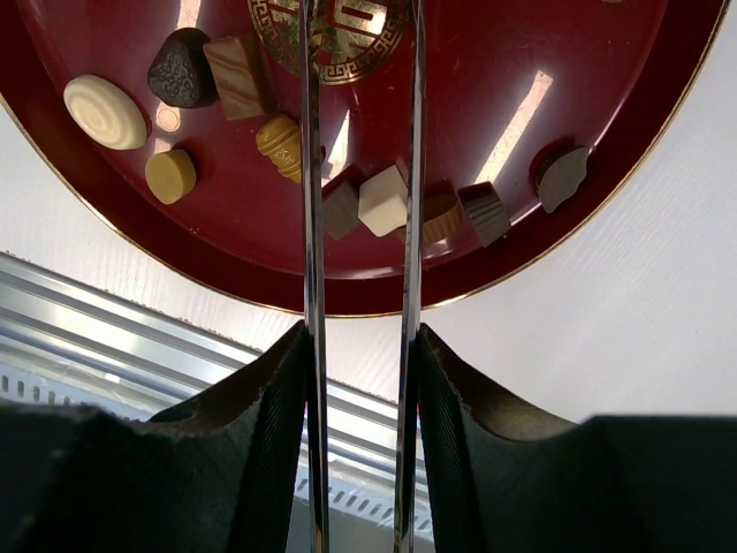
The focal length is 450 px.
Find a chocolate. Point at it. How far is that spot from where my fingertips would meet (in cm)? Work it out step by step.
Where the fingertips would meet: pixel (361, 330), depth ≈ 14.9 cm
Chocolate: pixel (180, 75), depth ≈ 19.5 cm
Forward = object depth - fingertip depth = 19.5 - 14.9 = 4.6 cm
Right of the fingertips ≈ -8.0 cm
Down from the fingertips ≈ -10.6 cm
Distance = √(forward² + right² + down²) = √(4.6² + (-8.0)² + (-10.6)²) = 14.1 cm
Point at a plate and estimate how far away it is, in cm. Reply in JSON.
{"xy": [531, 77], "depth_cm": 20.1}
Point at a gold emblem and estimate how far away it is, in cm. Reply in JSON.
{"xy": [359, 31], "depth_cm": 19.6}
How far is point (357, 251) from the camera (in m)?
0.25
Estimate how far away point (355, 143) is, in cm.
22.1
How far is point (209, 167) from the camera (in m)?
0.23
